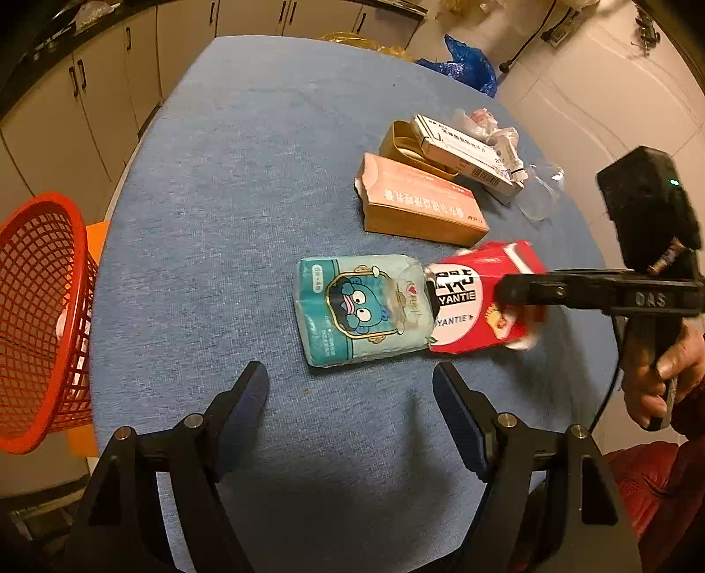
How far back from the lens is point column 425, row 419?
Roughly 138 mm.

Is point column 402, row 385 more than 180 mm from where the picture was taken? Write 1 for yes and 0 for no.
0

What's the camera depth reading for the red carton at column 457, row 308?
Roughly 140 mm.

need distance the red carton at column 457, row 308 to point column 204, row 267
Roughly 140 mm.

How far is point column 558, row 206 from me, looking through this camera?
Roughly 331 mm.

